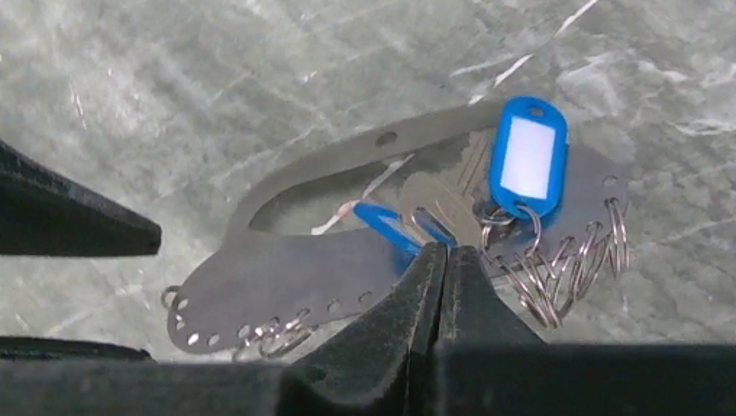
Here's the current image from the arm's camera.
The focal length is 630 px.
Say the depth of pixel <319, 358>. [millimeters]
84 millimeters
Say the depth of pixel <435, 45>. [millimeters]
236 millimeters
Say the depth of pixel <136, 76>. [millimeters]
264 millimeters
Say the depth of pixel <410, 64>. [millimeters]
238 millimeters
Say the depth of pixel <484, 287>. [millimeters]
110 millimeters
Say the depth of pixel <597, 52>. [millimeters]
221 millimeters
